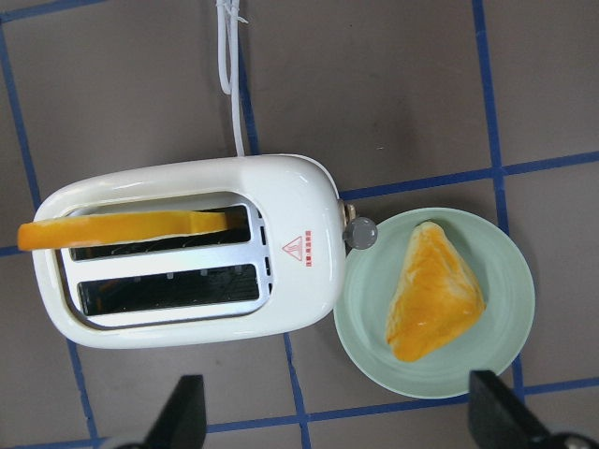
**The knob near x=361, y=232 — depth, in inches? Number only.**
12.5

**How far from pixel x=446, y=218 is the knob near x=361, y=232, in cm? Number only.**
15.4

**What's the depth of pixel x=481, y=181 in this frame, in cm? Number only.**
44.0

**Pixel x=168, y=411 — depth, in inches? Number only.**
4.7

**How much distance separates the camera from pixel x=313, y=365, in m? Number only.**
0.478

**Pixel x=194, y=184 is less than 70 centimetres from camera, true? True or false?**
true

